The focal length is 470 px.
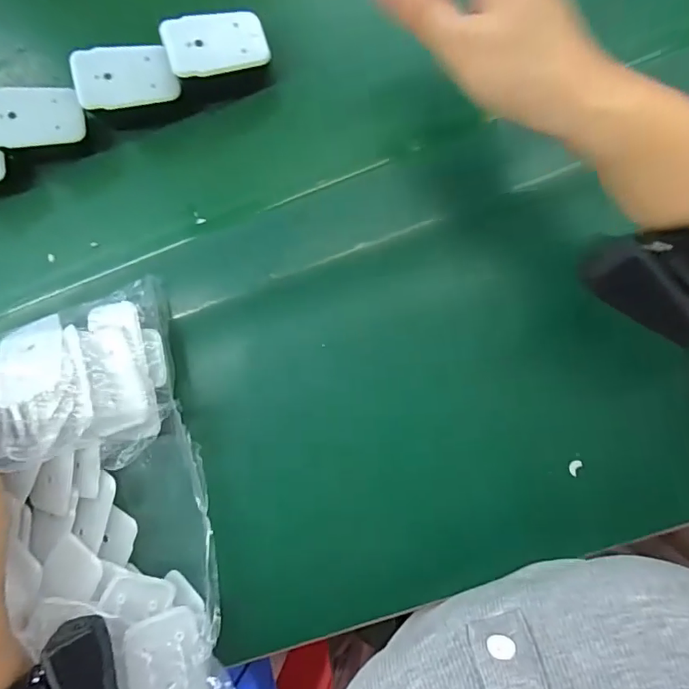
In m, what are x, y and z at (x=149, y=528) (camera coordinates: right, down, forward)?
(-0.139, 0.131, 0.337)

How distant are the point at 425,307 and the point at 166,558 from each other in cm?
26.8

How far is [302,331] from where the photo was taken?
1.171 feet

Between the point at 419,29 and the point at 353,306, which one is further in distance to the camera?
the point at 353,306

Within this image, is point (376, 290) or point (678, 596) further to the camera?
point (376, 290)

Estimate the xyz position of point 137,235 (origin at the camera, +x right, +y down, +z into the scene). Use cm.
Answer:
(-17.2, -9.1, 39.4)

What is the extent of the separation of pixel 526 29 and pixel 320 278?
0.20 metres

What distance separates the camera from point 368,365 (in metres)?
0.37

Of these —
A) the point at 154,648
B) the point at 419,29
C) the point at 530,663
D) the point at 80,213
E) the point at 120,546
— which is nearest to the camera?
the point at 530,663

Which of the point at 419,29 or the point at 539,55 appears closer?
the point at 539,55

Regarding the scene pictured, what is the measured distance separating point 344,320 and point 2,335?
9.51 inches

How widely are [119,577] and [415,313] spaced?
10.93 inches

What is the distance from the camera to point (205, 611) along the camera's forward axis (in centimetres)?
31.6

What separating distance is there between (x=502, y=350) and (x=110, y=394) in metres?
0.28

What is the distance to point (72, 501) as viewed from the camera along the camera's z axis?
33.1 centimetres

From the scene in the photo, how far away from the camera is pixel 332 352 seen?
0.36 m

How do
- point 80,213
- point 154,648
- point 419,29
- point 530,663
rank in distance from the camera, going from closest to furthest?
point 530,663 < point 419,29 < point 154,648 < point 80,213

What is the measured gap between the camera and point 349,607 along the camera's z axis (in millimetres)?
330

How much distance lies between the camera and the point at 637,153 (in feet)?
0.70

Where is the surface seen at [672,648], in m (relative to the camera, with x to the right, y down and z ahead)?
(0.123, 0.114, 0.178)

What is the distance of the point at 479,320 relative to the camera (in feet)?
1.23

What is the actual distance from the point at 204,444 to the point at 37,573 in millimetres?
130

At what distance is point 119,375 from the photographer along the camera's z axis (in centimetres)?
31.5
